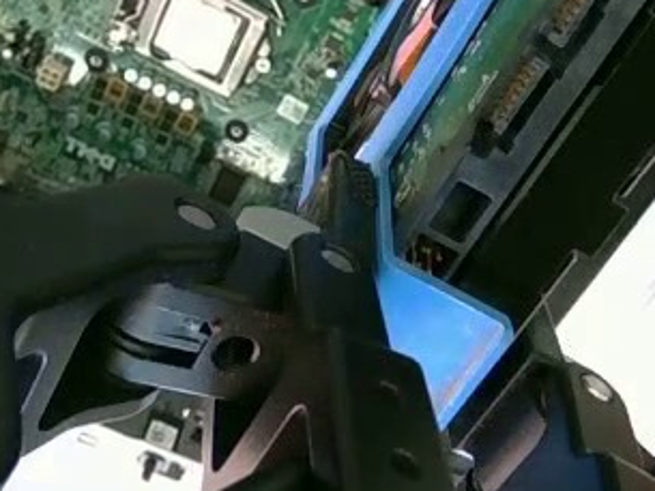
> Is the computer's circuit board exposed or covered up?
The circuit board is exposed, with its components in view.
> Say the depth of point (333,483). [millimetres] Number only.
75
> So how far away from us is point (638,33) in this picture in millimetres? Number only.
125
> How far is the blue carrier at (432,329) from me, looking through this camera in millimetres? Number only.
126
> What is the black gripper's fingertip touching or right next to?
The gripper's fingertip is at the edge of the blue plastic part.
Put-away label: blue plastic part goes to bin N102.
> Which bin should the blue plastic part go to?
Bin N102
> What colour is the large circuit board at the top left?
Green
